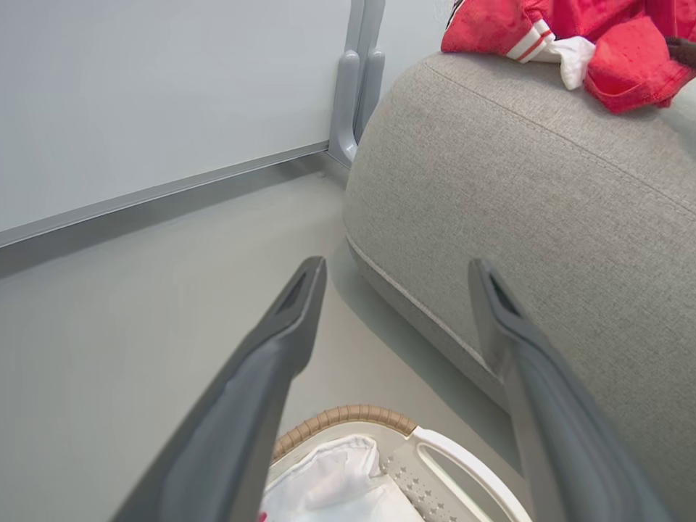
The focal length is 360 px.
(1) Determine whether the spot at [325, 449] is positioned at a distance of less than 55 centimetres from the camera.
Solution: Yes.
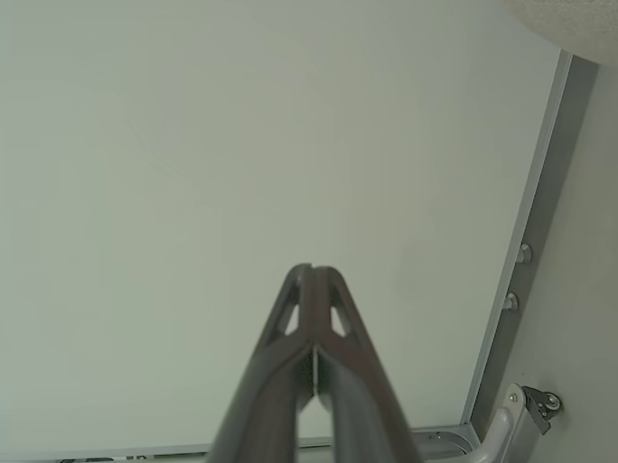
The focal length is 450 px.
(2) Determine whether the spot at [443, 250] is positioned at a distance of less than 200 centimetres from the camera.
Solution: Yes.
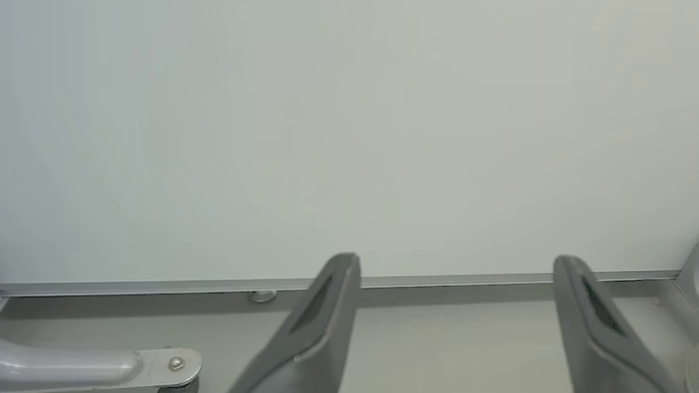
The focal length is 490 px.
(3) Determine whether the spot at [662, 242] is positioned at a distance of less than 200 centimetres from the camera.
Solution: Yes.
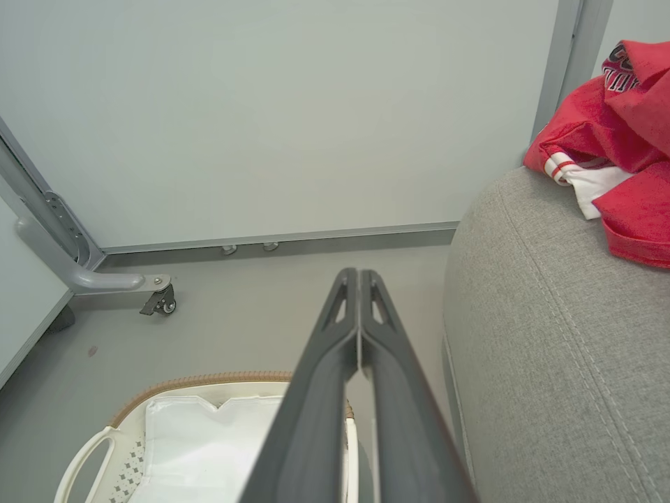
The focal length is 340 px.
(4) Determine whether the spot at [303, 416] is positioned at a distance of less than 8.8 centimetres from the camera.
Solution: Yes.
